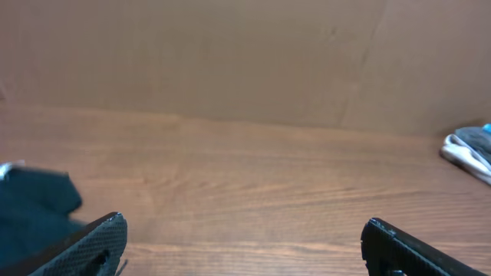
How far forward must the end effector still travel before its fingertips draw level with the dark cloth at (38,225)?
0.105 m

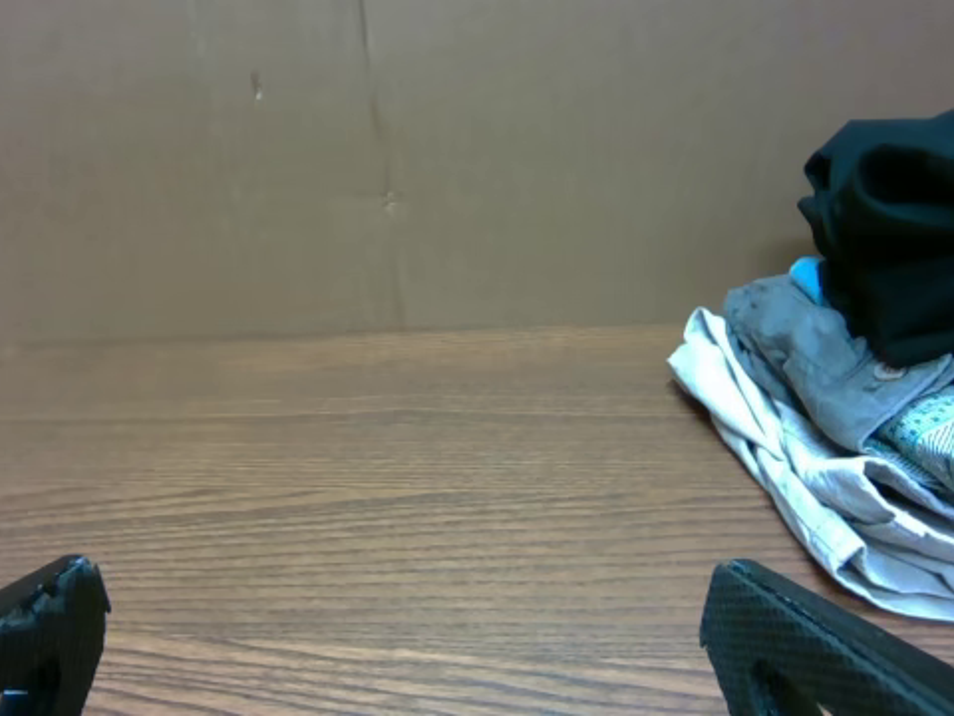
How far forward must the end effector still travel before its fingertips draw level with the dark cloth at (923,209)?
0.221 m

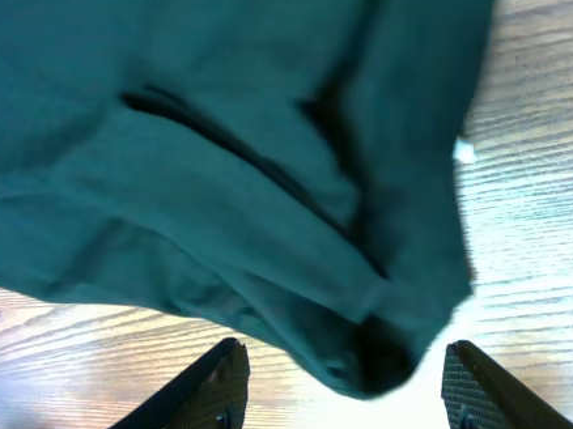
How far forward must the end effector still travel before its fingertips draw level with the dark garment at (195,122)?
0.146 m

